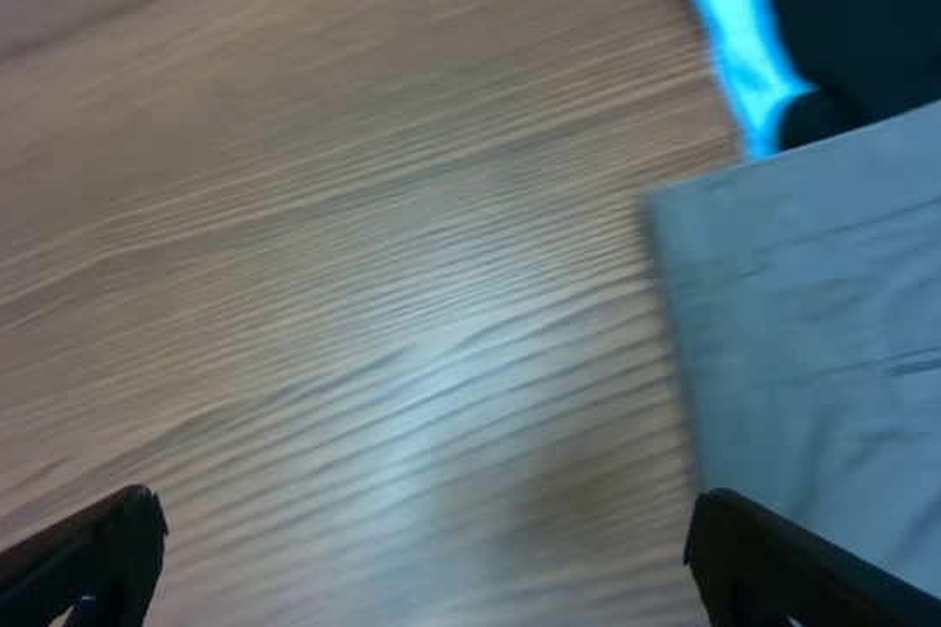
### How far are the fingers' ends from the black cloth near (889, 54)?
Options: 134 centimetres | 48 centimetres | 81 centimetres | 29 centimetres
29 centimetres

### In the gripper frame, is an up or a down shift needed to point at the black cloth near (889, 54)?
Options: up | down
up

